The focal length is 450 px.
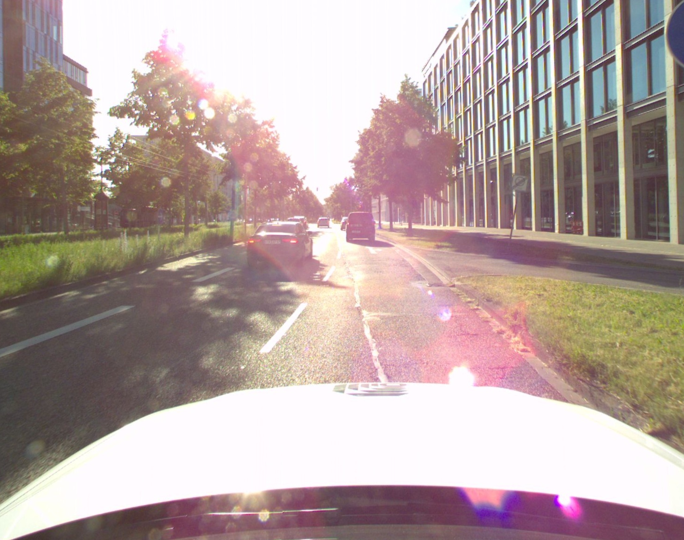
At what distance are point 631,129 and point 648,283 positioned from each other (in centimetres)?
1859

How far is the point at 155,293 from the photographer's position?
9.50 m

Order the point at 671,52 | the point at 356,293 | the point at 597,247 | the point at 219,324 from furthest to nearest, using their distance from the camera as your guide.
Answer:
1. the point at 597,247
2. the point at 356,293
3. the point at 219,324
4. the point at 671,52

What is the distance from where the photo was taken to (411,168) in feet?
96.8

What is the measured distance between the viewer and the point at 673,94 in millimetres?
19813

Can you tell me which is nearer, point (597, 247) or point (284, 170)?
point (597, 247)

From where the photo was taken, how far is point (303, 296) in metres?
8.95

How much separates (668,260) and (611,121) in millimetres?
14038

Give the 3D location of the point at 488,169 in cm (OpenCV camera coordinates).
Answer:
(1540, -1041, 4577)

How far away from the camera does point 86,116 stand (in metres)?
30.0

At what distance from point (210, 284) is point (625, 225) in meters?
23.4

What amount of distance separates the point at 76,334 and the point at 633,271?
12.7 m

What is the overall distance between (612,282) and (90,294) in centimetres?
1102

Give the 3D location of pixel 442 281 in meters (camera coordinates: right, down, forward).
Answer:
(2.46, 0.25, 10.94)

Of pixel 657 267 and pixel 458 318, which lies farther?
pixel 657 267

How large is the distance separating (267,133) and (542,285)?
2548 cm

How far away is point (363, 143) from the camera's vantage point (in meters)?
39.2

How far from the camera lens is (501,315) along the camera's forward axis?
6.54m

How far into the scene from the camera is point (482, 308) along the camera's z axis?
7.63m

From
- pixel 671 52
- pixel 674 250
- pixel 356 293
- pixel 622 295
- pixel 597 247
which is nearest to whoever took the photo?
pixel 671 52

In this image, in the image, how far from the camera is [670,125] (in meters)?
20.2

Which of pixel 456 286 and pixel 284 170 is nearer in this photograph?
pixel 456 286

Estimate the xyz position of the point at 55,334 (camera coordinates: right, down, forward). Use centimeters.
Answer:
(-380, 81, 638)
